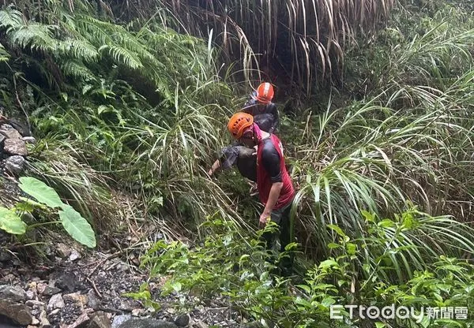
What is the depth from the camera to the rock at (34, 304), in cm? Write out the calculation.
Edge pixels: (25, 303), (46, 305)
Actual size parallel to the image plane ≈ 10.1 cm
Size in the image = sqrt((46 - 25)^2 + (305 - 303)^2) = 21 px
Focal length ≈ 460 px
Distance from the camera = focal length * actual size / size in the image = 460 * 10.1 / 21 = 221.2 cm
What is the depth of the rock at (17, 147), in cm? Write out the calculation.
Edge pixels: (3, 147), (27, 147)
Actual size parallel to the image plane ≈ 15.4 cm
Size in the image = 27 - 3 = 24 px
Distance from the camera = focal length * actual size / size in the image = 460 * 15.4 / 24 = 295.2 cm
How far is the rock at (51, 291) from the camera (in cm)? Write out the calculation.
Edge pixels: (44, 289), (60, 291)
Actual size parallel to the image plane ≈ 8.8 cm
Size in the image = sqrt((60 - 44)^2 + (291 - 289)^2) = 16 px
Distance from the camera = focal length * actual size / size in the image = 460 * 8.8 / 16 = 253.0 cm
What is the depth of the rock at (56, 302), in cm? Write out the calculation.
Edge pixels: (47, 305), (64, 302)
Actual size parallel to the image plane ≈ 9.0 cm
Size in the image = sqrt((64 - 47)^2 + (305 - 302)^2) = 17 px
Distance from the camera = focal length * actual size / size in the image = 460 * 9.0 / 17 = 243.5 cm
